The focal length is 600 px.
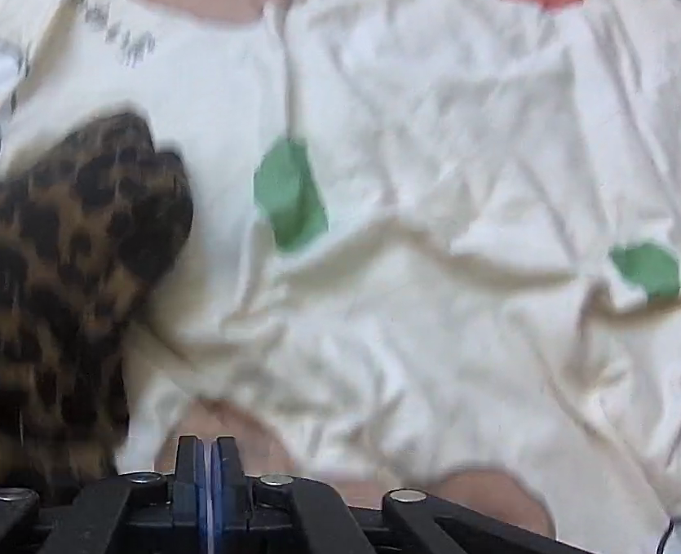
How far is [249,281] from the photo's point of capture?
0.899ft

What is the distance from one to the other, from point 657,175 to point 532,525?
0.750ft

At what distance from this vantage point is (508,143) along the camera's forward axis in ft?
1.12

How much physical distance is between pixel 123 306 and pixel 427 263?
0.15 metres

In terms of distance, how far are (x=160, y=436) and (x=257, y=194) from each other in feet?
0.43

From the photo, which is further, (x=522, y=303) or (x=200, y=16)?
(x=200, y=16)

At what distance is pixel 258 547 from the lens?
0.285 feet

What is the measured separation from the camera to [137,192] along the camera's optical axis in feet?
0.80

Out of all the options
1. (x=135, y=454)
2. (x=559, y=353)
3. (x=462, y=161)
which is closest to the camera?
(x=135, y=454)

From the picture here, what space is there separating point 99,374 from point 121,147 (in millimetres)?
102

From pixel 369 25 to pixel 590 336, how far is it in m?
0.24

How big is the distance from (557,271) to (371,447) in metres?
0.13

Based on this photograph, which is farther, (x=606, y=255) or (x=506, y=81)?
(x=506, y=81)

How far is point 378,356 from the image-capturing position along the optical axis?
0.27m

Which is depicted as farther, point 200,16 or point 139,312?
point 200,16

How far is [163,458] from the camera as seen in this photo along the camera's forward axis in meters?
0.25

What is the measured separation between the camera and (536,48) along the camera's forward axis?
1.252ft

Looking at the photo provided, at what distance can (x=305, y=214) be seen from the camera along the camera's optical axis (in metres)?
0.30

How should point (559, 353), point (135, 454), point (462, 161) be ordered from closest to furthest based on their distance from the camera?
point (135, 454), point (559, 353), point (462, 161)

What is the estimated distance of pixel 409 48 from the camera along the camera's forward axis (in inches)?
14.55

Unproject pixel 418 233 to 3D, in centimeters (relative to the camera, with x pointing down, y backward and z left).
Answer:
(-2.1, -30.1, -3.9)

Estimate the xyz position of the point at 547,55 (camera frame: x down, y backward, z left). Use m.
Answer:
(-0.150, -0.380, -0.148)

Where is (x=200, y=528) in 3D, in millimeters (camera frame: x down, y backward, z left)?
(39, -88, 21)
